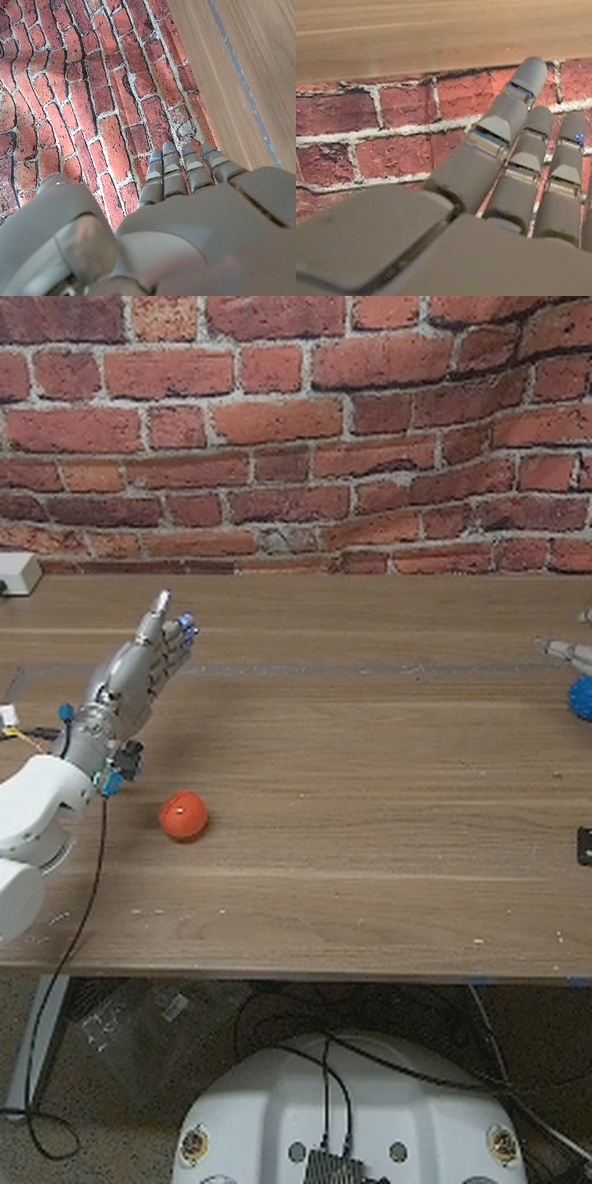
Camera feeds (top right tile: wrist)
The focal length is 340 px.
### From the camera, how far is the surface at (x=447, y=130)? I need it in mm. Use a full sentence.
Seen from the camera, the surface at (x=447, y=130) lies at a depth of 588 mm.

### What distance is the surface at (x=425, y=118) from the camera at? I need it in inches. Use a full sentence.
The distance from the camera to the surface at (x=425, y=118) is 23.9 in.

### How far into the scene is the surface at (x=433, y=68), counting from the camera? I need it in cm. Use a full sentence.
Seen from the camera, the surface at (x=433, y=68) lies at a depth of 54.8 cm.

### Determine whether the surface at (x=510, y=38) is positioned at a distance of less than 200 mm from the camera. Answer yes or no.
No

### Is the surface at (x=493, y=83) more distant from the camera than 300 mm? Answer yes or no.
Yes

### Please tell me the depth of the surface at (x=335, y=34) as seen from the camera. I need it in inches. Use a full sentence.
The surface at (x=335, y=34) appears at a camera distance of 16.6 in.

